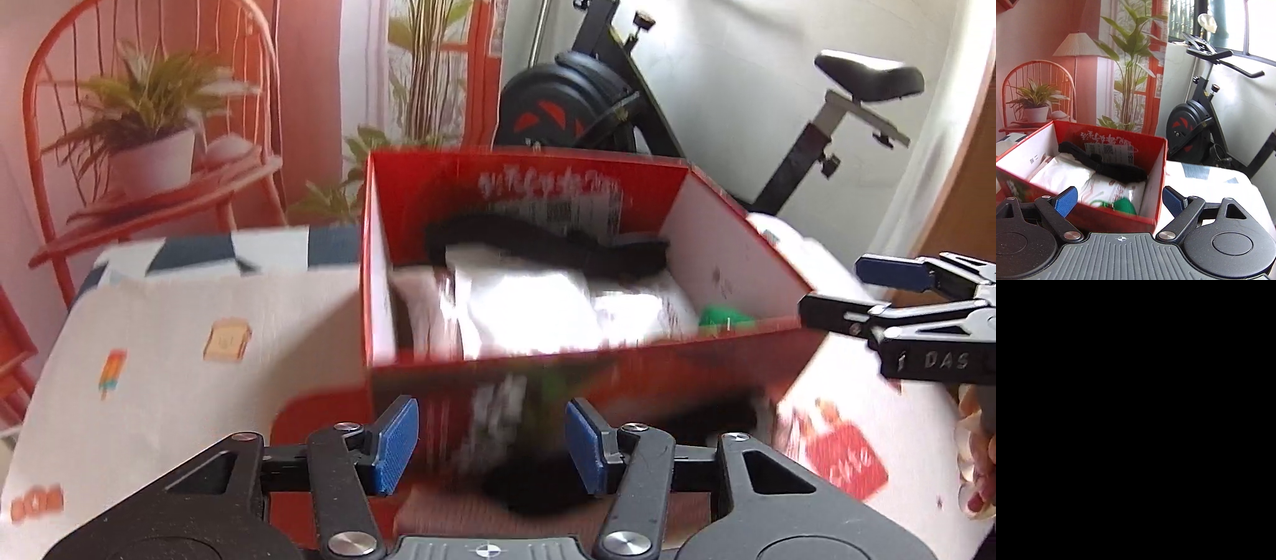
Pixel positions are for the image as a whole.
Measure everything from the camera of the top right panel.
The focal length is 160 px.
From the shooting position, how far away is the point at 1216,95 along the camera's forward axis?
1.176m

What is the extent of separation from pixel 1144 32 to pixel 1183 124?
2.301 ft

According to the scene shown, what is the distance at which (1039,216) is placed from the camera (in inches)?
2.83

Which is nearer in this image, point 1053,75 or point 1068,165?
point 1068,165

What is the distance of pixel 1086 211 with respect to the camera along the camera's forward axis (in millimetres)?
183

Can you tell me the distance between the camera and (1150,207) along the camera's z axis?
224mm

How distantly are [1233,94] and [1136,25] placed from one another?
2.691 ft

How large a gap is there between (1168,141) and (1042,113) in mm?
986

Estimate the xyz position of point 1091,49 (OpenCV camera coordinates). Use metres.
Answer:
(-0.211, -0.457, 0.697)

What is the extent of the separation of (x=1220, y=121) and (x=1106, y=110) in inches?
35.23

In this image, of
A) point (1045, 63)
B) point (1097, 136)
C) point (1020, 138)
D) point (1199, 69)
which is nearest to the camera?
point (1097, 136)

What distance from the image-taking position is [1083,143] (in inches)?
16.20

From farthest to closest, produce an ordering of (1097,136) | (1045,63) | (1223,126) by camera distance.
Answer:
(1223,126), (1045,63), (1097,136)

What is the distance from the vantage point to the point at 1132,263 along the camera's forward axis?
4.2 centimetres

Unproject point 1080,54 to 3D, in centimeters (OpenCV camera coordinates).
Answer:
(-26.4, -43.3, 68.8)

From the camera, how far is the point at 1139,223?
172 millimetres

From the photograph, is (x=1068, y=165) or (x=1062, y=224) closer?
(x=1062, y=224)

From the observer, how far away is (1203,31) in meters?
1.172

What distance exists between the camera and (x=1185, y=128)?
1.142m

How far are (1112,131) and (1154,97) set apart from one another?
63.7 cm

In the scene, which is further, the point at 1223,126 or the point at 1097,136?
the point at 1223,126

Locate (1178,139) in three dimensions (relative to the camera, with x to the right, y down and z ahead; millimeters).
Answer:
(327, -7, 1222)

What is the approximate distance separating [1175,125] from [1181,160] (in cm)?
27.5
